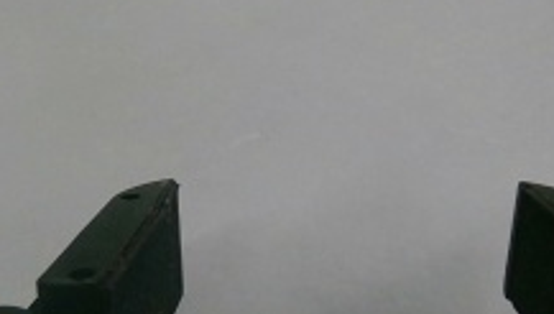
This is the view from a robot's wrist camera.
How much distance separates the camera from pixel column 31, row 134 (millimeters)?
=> 170 mm
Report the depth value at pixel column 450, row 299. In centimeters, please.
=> 12.6 cm
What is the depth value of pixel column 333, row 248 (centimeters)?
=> 13.7 cm
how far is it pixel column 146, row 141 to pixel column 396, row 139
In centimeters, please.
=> 7.4 cm
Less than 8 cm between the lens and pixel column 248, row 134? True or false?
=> false
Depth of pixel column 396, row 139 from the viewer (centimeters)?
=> 16.3 cm
